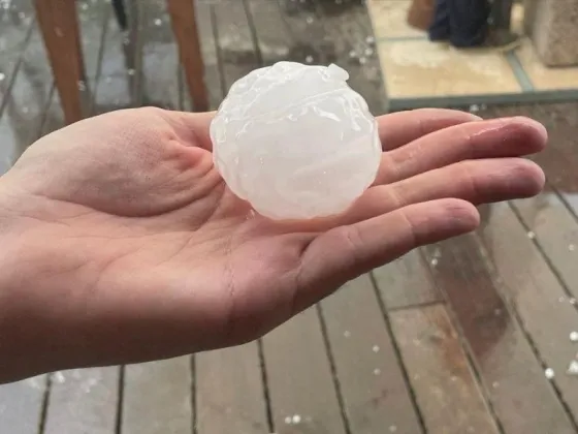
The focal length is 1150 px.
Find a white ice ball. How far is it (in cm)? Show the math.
Location: (295, 141)
Edges: (215, 116), (378, 165)
Apparent size = sqrt((378 - 215)^2 + (165 - 116)^2) = 170 px
Actual size: about 6.0 cm
Depth = focal length * actual size / apparent size = 1150 * 6.0 / 170 = 40.6 cm
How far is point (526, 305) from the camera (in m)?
0.562
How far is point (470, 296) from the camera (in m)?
0.570
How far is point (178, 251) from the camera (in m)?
0.399
